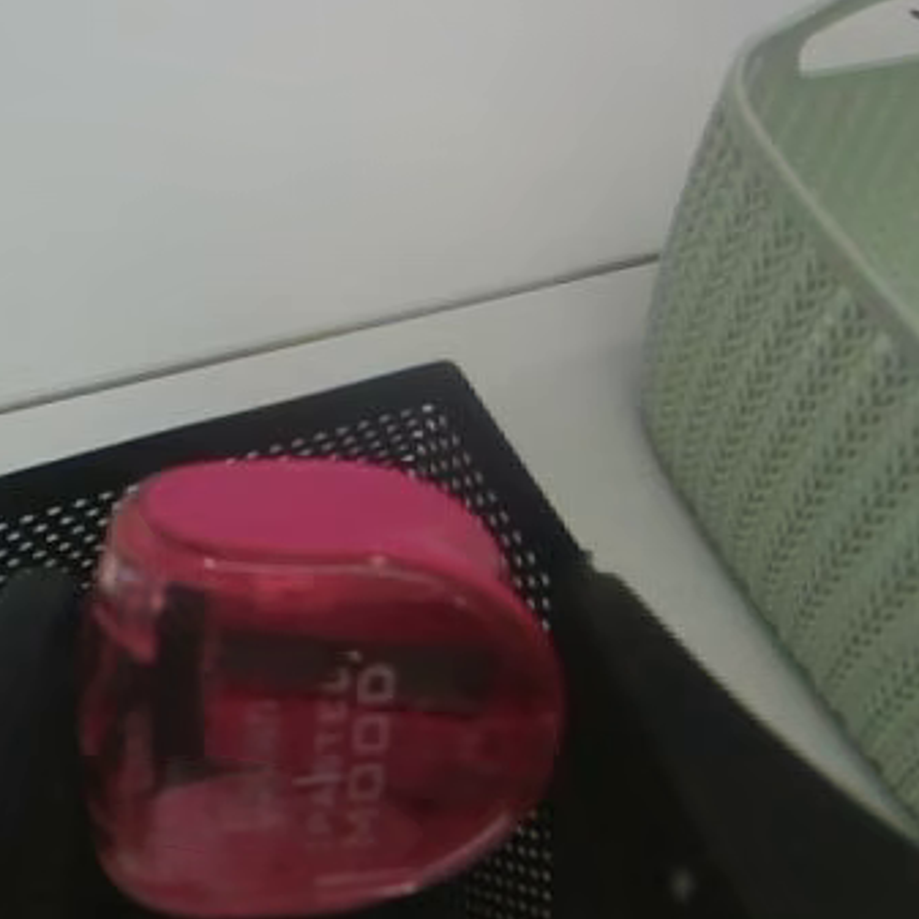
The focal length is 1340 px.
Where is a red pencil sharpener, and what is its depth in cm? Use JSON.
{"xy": [325, 688], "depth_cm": 10.5}
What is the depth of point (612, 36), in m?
0.423
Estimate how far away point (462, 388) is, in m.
0.166
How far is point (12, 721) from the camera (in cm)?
9.1
